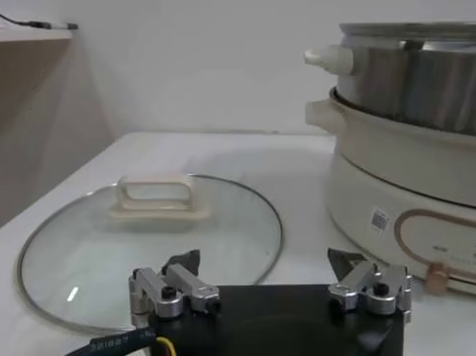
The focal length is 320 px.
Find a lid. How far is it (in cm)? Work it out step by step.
Location: (71, 263)
Edges: (20, 291), (269, 202)
Size in the image = √((269 - 20)² + (291 - 202)²) = 264 px
Physical size ≈ 28.4 cm
Depth = focal length · physical size / size in the image = 320 · 28.4 / 264 = 34.4 cm
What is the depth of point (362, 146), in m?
0.301
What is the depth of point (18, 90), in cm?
70.4
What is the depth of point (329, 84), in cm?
65.5
